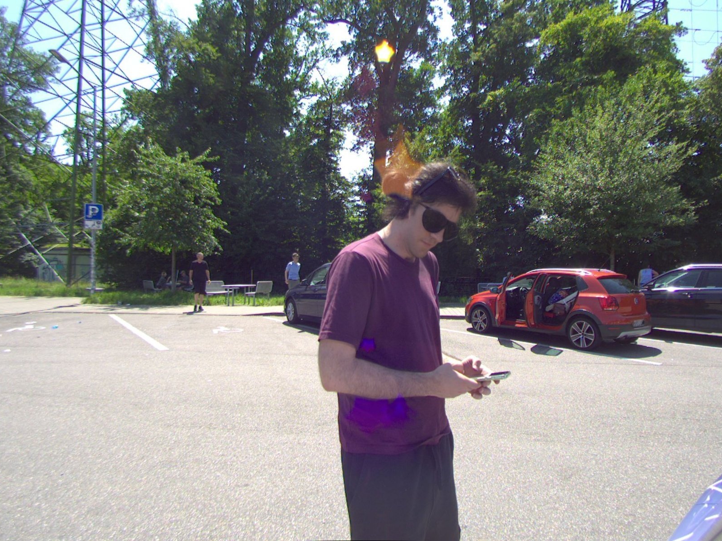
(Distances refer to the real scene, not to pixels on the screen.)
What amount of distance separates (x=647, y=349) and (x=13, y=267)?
183ft

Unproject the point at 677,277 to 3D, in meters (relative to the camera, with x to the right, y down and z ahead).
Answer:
(7.55, 0.17, 10.62)

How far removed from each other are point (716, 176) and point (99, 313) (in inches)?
983

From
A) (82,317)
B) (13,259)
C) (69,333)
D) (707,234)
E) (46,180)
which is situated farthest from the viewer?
(46,180)

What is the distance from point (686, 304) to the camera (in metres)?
9.33

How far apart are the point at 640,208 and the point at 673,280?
25.0 ft

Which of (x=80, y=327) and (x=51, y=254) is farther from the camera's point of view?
(x=51, y=254)

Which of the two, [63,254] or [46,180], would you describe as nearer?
[63,254]

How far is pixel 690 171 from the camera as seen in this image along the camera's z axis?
21163 mm

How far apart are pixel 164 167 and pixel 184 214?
6.72 feet

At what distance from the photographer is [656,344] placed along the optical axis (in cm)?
874

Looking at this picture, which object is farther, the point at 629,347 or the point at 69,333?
the point at 69,333

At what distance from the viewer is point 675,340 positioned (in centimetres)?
920

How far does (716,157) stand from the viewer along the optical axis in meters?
22.2

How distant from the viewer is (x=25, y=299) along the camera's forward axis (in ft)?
58.1

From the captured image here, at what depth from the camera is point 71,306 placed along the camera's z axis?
1568cm

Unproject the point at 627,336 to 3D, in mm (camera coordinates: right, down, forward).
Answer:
(4768, 1132, 7984)

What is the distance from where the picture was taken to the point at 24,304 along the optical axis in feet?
52.3

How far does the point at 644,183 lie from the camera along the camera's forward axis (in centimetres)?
1547

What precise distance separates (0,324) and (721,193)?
2667 cm

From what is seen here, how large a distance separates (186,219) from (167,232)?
38.2 inches

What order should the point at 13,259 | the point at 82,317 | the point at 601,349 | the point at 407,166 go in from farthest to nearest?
1. the point at 13,259
2. the point at 82,317
3. the point at 601,349
4. the point at 407,166

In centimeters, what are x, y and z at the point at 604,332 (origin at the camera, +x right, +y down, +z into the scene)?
(438, 108, 804)
